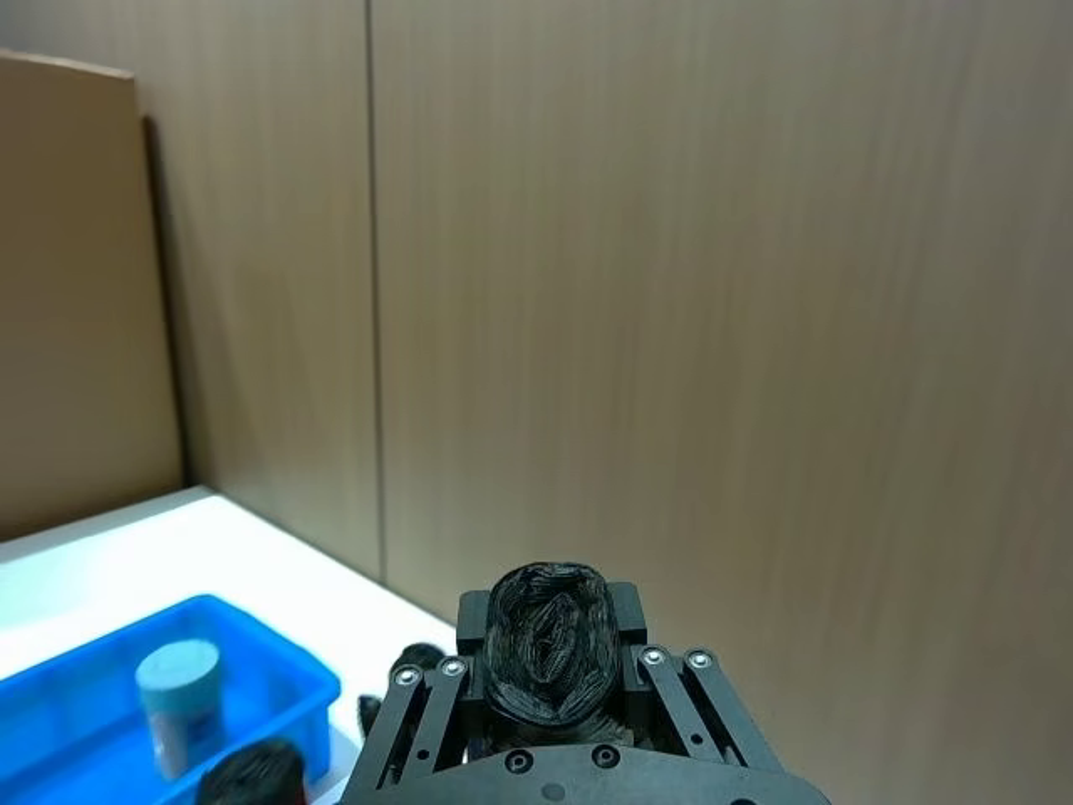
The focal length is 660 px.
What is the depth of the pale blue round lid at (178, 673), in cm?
43.4
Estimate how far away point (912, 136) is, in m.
0.322
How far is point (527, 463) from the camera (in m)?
0.523
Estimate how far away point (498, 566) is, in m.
0.567
